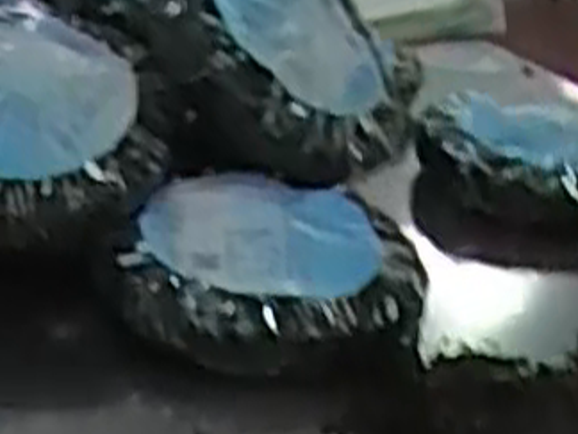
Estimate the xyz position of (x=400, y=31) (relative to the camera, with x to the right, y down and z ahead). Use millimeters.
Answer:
(115, -191, 1411)

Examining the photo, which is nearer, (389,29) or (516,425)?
(516,425)

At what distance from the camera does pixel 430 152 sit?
3.456ft

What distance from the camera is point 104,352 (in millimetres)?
828

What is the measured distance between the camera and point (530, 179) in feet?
3.276

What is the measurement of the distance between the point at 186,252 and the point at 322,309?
95 mm

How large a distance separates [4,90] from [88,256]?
0.381ft

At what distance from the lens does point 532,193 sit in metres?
0.995

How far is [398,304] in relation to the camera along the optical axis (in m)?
0.809

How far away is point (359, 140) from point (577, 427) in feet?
0.939

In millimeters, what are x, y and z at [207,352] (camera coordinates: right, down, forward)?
(-46, 77, 764)

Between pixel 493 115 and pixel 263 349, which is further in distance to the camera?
pixel 493 115

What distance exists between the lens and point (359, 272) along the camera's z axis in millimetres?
857

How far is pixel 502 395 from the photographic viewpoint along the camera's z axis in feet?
2.516

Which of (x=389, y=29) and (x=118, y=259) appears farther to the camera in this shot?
(x=389, y=29)

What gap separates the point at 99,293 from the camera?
815 mm

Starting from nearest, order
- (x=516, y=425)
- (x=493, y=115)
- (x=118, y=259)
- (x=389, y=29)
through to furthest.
(x=516, y=425) → (x=118, y=259) → (x=493, y=115) → (x=389, y=29)

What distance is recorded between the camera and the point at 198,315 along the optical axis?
0.795m

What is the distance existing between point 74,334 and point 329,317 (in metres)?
0.165

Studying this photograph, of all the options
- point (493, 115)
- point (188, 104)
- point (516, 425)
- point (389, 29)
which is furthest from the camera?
point (389, 29)

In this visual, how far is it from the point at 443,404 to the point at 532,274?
0.242 metres

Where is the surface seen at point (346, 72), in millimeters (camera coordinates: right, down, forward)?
(41, -103, 972)

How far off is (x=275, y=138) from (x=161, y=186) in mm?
80
